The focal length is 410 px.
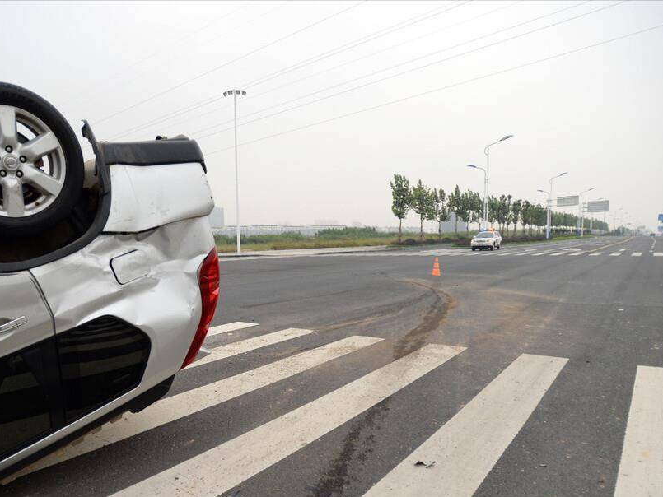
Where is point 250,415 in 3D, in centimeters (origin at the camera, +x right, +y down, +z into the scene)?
(-59, 121, 291)

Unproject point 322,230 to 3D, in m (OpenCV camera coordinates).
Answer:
(-1.82, -2.73, 64.93)

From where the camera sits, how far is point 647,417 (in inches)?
131

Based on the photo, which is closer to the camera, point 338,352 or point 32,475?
point 32,475

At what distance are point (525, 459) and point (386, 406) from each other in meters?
0.95

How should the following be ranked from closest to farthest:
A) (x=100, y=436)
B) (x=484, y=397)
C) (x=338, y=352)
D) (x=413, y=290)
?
1. (x=100, y=436)
2. (x=484, y=397)
3. (x=338, y=352)
4. (x=413, y=290)

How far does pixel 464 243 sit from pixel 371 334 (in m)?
45.4

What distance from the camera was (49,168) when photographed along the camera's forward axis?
1796 millimetres

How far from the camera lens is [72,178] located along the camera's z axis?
179cm

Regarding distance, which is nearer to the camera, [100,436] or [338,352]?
[100,436]

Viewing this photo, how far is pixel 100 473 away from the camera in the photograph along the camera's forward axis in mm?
2077

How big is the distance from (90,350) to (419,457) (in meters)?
1.95

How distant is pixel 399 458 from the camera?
8.18 ft

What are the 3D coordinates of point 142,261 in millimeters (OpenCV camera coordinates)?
(-967, 66, 1976)

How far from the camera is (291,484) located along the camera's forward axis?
2.16 m

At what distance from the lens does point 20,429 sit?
159 centimetres

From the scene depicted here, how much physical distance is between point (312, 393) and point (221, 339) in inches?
76.7

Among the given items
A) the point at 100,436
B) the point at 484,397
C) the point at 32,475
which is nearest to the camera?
the point at 32,475

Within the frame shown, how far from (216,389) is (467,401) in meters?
2.00

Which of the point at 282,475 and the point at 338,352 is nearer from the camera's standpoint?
the point at 282,475

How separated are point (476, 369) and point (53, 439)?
3600 mm

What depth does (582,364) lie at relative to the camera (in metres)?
4.53

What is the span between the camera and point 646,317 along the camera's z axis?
7091 mm
